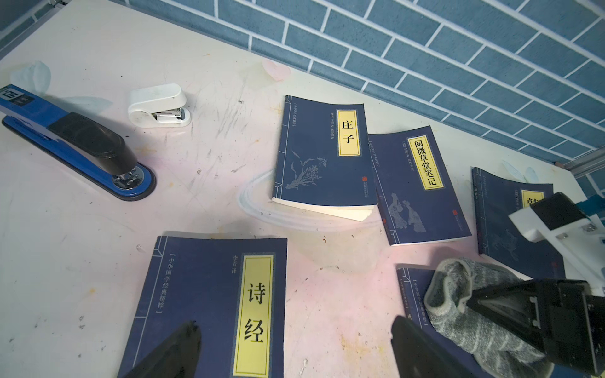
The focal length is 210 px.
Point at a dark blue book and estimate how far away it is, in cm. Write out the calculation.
Location: (213, 282)
Edges: (137, 306), (284, 309)
Apparent size = √((284 − 137)² + (309 − 306)²) = 147 px
True size ≈ 12.6 cm
Depth = focal length × true size / apparent size = 210 × 12.6 / 147 = 18.0 cm
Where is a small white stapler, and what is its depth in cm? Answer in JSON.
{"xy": [156, 109], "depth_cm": 24.6}
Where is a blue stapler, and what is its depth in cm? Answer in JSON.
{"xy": [80, 143], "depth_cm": 17.8}
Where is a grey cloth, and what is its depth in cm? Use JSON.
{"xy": [507, 357], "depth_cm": 24.0}
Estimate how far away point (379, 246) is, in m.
0.285
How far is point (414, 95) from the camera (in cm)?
45.2
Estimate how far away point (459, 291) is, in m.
0.253
